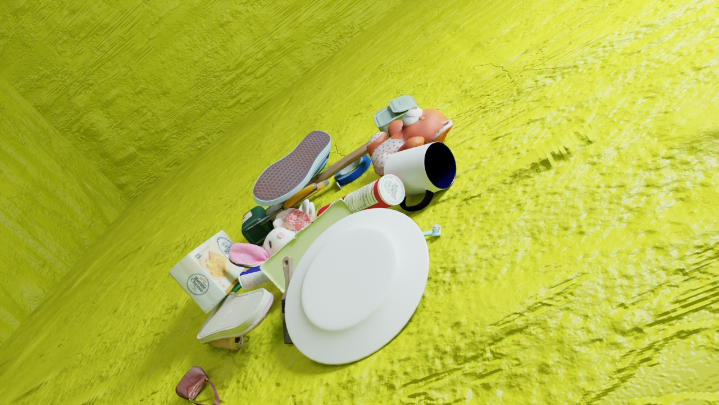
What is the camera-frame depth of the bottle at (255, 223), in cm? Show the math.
Opposite edges: (256, 205), (256, 245)
Real size across the view ≈ 9.5 cm
Apparent size = 245 - 205 = 40 px
Focal length ≈ 520 px
Distance from the camera = focal length * real size / apparent size = 520 * 9.5 / 40 = 123.5 cm
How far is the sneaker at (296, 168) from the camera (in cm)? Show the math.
Opposite edges: (254, 200), (331, 137)
Real size across the view ≈ 21.4 cm
Apparent size = sqrt((331 - 254)^2 + (200 - 137)^2) = 99 px
Distance from the camera = focal length * real size / apparent size = 520 * 21.4 / 99 = 112.4 cm
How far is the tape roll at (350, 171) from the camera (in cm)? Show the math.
Opposite edges: (336, 182), (370, 160)
Real size across the view ≈ 9.4 cm
Apparent size = sqrt((370 - 336)^2 + (182 - 160)^2) = 40 px
Distance from the camera = focal length * real size / apparent size = 520 * 9.4 / 40 = 122.2 cm
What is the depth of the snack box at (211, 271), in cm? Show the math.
Opposite edges: (181, 287), (233, 242)
Real size across the view ≈ 13.6 cm
Apparent size = sqrt((233 - 181)^2 + (287 - 242)^2) = 69 px
Distance from the camera = focal length * real size / apparent size = 520 * 13.6 / 69 = 102.5 cm
